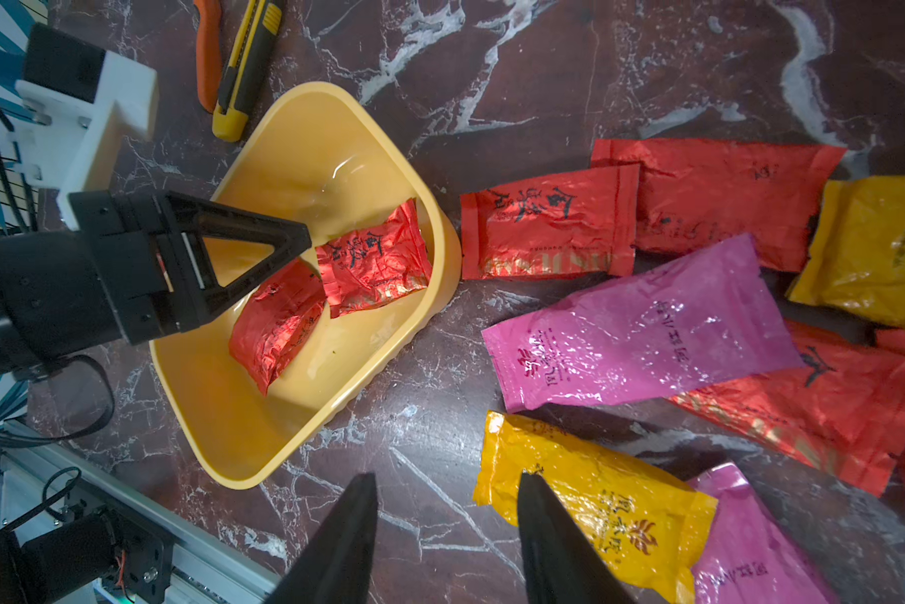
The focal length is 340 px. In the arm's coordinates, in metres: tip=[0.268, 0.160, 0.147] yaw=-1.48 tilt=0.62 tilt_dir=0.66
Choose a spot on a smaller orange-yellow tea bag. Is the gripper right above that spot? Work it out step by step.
Smaller orange-yellow tea bag: at (642, 517)
Going straight down, the gripper lands at: (517, 396)
Error right in the picture ≈ 0.063 m
Error up in the picture ≈ -0.047 m
Picture right, in the arm's axes = (cos(yaw), sin(yaw)) = (cos(-1.48), sin(-1.48)) = (0.091, -0.996)
Picture up, in the arm's axes = (-sin(yaw), cos(yaw)) = (0.996, 0.091)
Move = error right · picture right + error up · picture up = 0.063 · (0.091, -0.996) + (-0.047) · (0.996, 0.091) = (-0.041, -0.067) m
New position = tip + move = (0.268, 0.160) + (-0.041, -0.067) = (0.227, 0.093) m
Length of the move = √((-0.041)² + (-0.067)²) = 0.079 m
Lined up (within 0.02 m)? 0.079 ≥ 0.02, so no
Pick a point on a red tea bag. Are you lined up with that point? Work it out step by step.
Red tea bag: at (545, 227)
Going straight down, the gripper lands at: (517, 396)
Error right in the picture ≈ 0.018 m
Error up in the picture ≈ 0.093 m
Picture right, in the arm's axes = (cos(yaw), sin(yaw)) = (cos(-1.48), sin(-1.48)) = (0.091, -0.996)
Picture up, in the arm's axes = (-sin(yaw), cos(yaw)) = (0.996, 0.091)
Move = error right · picture right + error up · picture up = 0.018 · (0.091, -0.996) + 0.093 · (0.996, 0.091) = (0.094, -0.009) m
New position = tip + move = (0.268, 0.160) + (0.094, -0.009) = (0.362, 0.151) m
Length of the move = √(0.094² + (-0.009)²) = 0.094 m
Lined up (within 0.02 m)? 0.094 ≥ 0.02, so no
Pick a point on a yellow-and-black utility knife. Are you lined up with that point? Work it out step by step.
Yellow-and-black utility knife: at (244, 72)
Going straight down, the gripper lands at: (517, 396)
Error right in the picture ≈ -0.233 m
Error up in the picture ≈ 0.242 m
Picture right, in the arm's axes = (cos(yaw), sin(yaw)) = (cos(-1.48), sin(-1.48)) = (0.091, -0.996)
Picture up, in the arm's axes = (-sin(yaw), cos(yaw)) = (0.996, 0.091)
Move = error right · picture right + error up · picture up = -0.233 · (0.091, -0.996) + 0.242 · (0.996, 0.091) = (0.220, 0.254) m
New position = tip + move = (0.268, 0.160) + (0.220, 0.254) = (0.488, 0.414) m
Length of the move = √(0.220² + 0.254²) = 0.336 m
Lined up (within 0.02 m)? 0.336 ≥ 0.02, so no
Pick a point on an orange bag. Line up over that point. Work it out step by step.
Orange bag: at (837, 411)
Going straight down, the gripper lands at: (517, 396)
Error right in the picture ≈ 0.138 m
Error up in the picture ≈ 0.007 m, after correcting for the viewing angle (in raw pixels, the point is below the landing spot)
Picture right, in the arm's axes = (cos(yaw), sin(yaw)) = (cos(-1.48), sin(-1.48)) = (0.091, -0.996)
Picture up, in the arm's axes = (-sin(yaw), cos(yaw)) = (0.996, 0.091)
Move = error right · picture right + error up · picture up = 0.138 · (0.091, -0.996) + 0.007 · (0.996, 0.091) = (0.020, -0.137) m
New position = tip + move = (0.268, 0.160) + (0.020, -0.137) = (0.288, 0.023) m
Length of the move = √(0.020² + (-0.137)²) = 0.138 m
Lined up before the move (within 0.02 m)? 0.138 ≥ 0.02, so no
